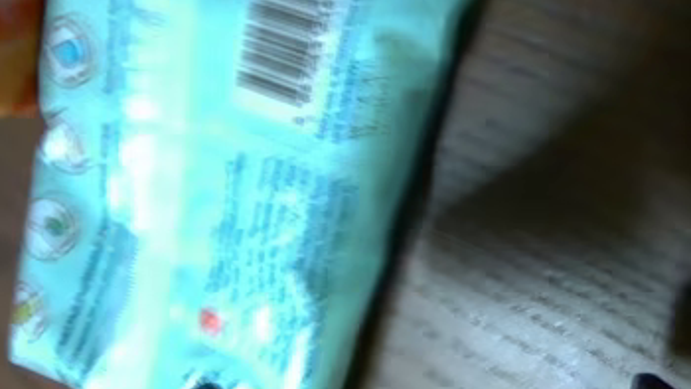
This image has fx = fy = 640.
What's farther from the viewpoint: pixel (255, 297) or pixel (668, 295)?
pixel (255, 297)
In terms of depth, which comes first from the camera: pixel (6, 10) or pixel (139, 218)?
pixel (139, 218)
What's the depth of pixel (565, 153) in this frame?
101 millimeters
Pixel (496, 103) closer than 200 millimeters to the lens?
yep
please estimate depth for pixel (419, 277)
123 millimeters
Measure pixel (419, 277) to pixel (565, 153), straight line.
38 millimeters
